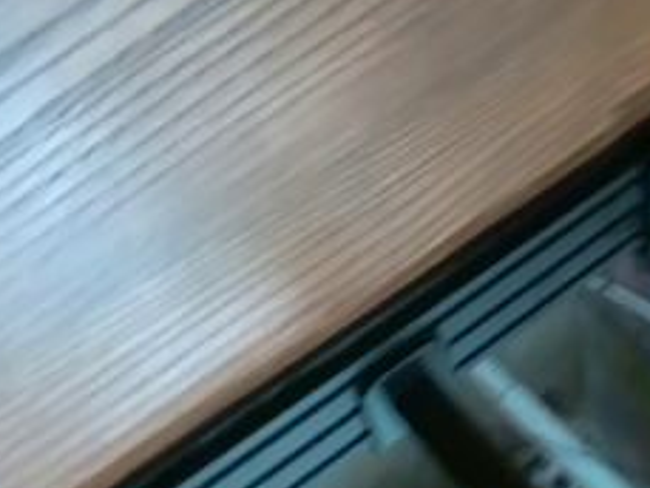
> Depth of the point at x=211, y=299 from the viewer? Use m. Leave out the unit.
0.356
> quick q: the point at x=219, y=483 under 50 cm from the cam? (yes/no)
Yes.
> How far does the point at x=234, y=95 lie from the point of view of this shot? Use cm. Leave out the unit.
30.9
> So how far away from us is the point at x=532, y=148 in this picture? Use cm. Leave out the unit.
40.8
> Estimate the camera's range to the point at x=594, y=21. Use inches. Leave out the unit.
15.0
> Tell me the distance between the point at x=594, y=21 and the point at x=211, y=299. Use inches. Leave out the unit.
7.8
